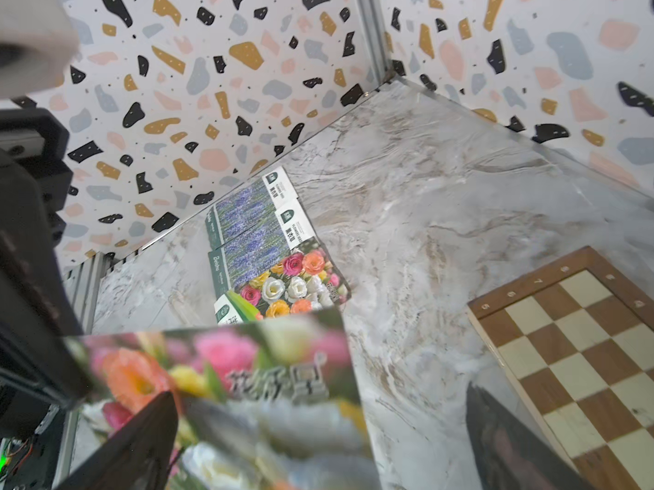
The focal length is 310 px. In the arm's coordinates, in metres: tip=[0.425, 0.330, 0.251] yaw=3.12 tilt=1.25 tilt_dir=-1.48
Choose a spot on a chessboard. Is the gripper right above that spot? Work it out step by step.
Chessboard: pixel (643, 409)
Where the gripper would land: (324, 406)
Error right in the picture ≈ 0.161 m
Error up in the picture ≈ 0.034 m
Picture right, in the arm's axes = (cos(yaw), sin(yaw)) = (cos(3.12), sin(3.12)) = (-1.000, 0.022)
Picture up, in the arm's axes = (-sin(yaw), cos(yaw)) = (-0.022, -1.000)
Move = error right * picture right + error up * picture up = 0.161 * (-1.000, 0.022) + 0.034 * (-0.022, -1.000) = (-0.162, -0.030) m
Goal = tip + move = (0.425, 0.330) + (-0.162, -0.030) = (0.263, 0.300) m
Length of the move = sqrt((-0.162)^2 + (-0.030)^2) = 0.165 m
Lined up (within 0.02 m)? 0.165 >= 0.02, so no
